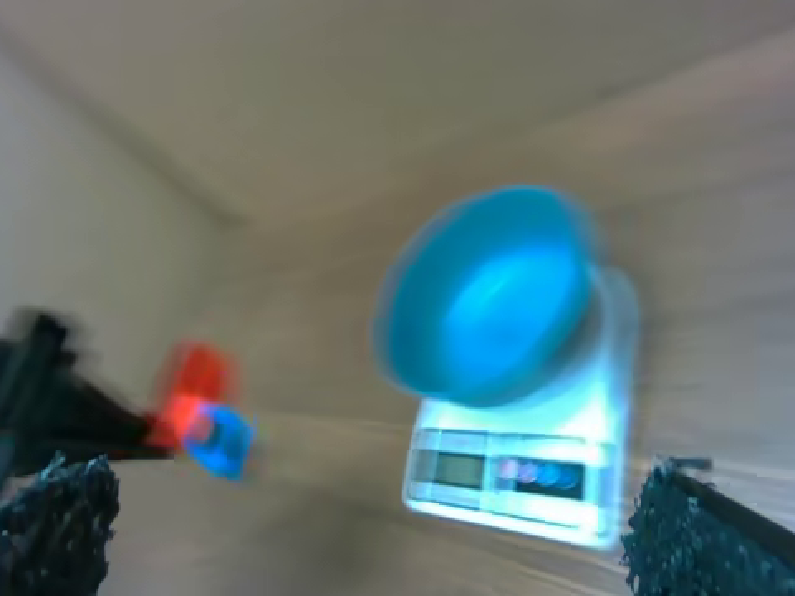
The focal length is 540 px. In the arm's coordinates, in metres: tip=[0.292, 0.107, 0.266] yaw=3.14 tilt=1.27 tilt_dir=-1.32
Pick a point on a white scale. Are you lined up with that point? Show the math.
White scale: pixel (515, 464)
Spot straight below the gripper: below the image
Gap right in the image ≈ -0.092 m
Gap up in the image ≈ 0.130 m
Image right, in the arm's axes = (cos(yaw), sin(yaw)) = (cos(3.14), sin(3.14)) = (-1.000, 0.002)
Image up, in the arm's axes = (-sin(yaw), cos(yaw)) = (-0.002, -1.000)
Move = gap right × image right + gap up × image up = -0.092 × (-1.000, 0.002) + 0.130 × (-0.002, -1.000) = (0.092, -0.130) m
Target = tip + move = (0.292, 0.107) + (0.092, -0.130) = (0.384, -0.023) m
Distance to move = √(0.092² + (-0.130)²) = 0.159 m
Lined up (within 0.02 m)? 0.159 ≥ 0.02, so no
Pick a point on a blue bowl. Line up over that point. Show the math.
Blue bowl: pixel (487, 292)
Spot straight below the gripper: below the image
Gap right in the image ≈ -0.078 m
Gap up in the image ≈ 0.268 m
Image right, in the arm's axes = (cos(yaw), sin(yaw)) = (cos(3.14), sin(3.14)) = (-1.000, 0.002)
Image up, in the arm's axes = (-sin(yaw), cos(yaw)) = (-0.002, -1.000)
Move = gap right × image right + gap up × image up = -0.078 × (-1.000, 0.002) + 0.268 × (-0.002, -1.000) = (0.077, -0.268) m
Target = tip + move = (0.292, 0.107) + (0.077, -0.268) = (0.369, -0.161) m
Distance to move = √(0.077² + (-0.268)²) = 0.279 m
Already lined up (within 0.02 m)? 0.279 ≥ 0.02, so no
